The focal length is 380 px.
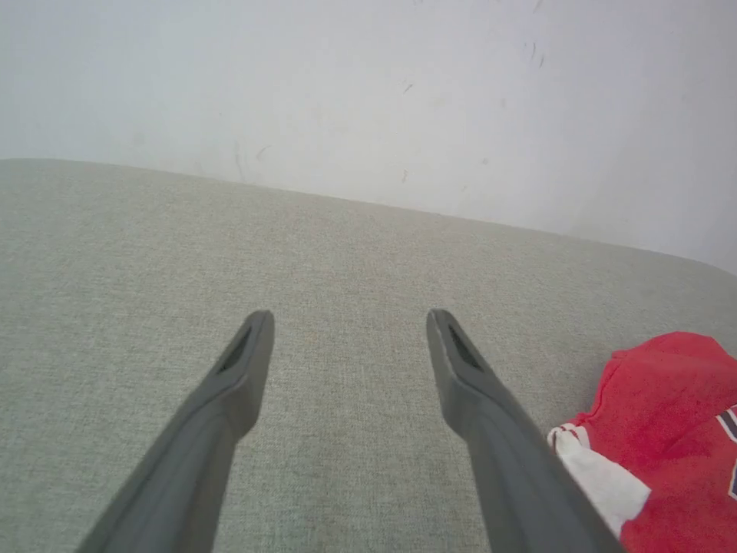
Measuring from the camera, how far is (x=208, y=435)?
65 mm

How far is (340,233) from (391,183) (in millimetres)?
305

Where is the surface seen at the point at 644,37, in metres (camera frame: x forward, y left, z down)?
(0.548, -0.405, -0.352)

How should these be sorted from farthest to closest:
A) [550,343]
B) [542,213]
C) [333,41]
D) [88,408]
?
[542,213]
[333,41]
[550,343]
[88,408]

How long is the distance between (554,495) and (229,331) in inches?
8.38

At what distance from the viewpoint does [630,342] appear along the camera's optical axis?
0.311 metres

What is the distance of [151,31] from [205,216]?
341 millimetres

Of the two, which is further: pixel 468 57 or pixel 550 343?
pixel 468 57

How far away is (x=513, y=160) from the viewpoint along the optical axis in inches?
25.23

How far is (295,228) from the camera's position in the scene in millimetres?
366

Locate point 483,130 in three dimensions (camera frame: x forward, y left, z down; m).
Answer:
(0.610, -0.183, -0.233)

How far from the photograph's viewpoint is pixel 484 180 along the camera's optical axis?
0.656 metres

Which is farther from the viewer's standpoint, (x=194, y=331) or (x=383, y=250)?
(x=383, y=250)

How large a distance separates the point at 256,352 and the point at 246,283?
0.199m

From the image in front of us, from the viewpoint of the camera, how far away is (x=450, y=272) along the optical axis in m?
0.347

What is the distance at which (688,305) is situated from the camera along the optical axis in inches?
15.80

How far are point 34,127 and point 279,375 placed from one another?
635mm

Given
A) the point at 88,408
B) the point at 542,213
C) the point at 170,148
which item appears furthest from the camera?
the point at 542,213

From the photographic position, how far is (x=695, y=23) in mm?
541

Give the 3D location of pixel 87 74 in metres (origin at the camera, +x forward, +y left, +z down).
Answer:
(0.525, 0.396, -0.286)

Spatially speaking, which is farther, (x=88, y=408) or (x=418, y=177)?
(x=418, y=177)

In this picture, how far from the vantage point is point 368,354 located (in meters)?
0.242

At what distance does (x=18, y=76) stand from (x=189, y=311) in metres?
0.561
